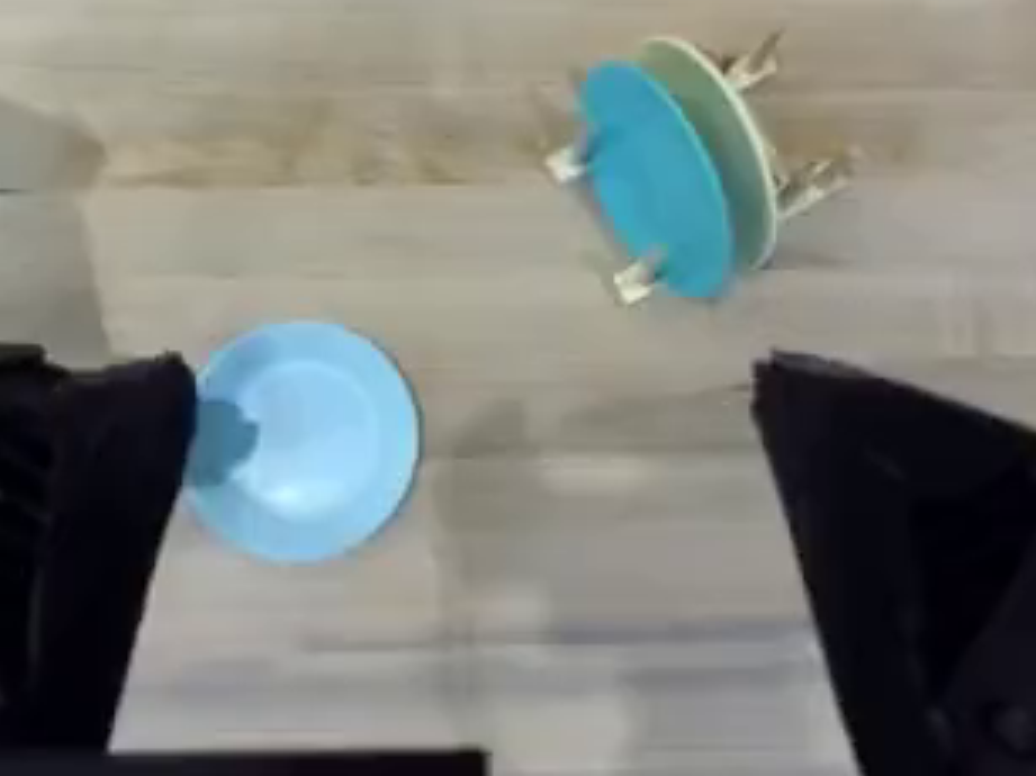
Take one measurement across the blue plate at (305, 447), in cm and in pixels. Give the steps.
Real span ≈ 11.2 cm
Edge pixels: (302, 325), (302, 561)
Apparent span = 561 - 325 = 236 px
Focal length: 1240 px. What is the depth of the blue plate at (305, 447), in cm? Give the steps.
Depth = focal length * real span / apparent span = 1240 * 11.2 / 236 = 58.8 cm
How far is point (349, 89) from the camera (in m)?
0.626
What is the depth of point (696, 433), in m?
0.600
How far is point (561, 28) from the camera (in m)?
0.632
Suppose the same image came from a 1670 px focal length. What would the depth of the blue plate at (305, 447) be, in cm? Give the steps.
Depth = focal length * real span / apparent span = 1670 * 11.2 / 236 = 79.3 cm
